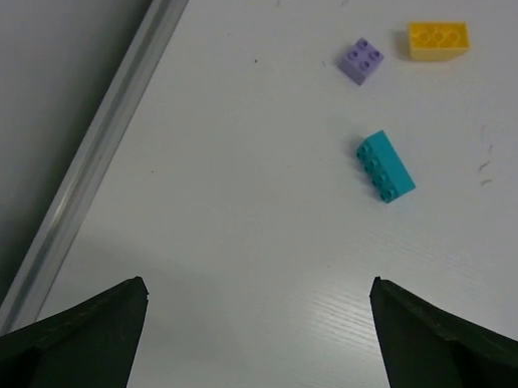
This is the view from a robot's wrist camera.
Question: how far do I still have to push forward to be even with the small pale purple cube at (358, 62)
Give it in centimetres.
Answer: The approach-axis offset between the TCP and the small pale purple cube at (358, 62) is 30.5 centimetres.

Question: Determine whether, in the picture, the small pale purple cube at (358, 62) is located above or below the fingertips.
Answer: In the picture, the small pale purple cube at (358, 62) is above the fingertips.

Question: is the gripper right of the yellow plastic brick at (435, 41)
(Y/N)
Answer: N

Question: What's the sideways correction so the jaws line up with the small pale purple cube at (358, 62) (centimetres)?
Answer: The left/right displacement of the small pale purple cube at (358, 62) relative to the tool tip is 9.4 centimetres to the right.

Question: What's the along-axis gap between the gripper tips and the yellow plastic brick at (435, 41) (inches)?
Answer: The approach depth from the fingertips to the yellow plastic brick at (435, 41) is about 13.0 inches.

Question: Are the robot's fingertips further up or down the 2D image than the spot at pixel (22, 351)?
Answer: The robot's fingertips are further up in the 2D image.

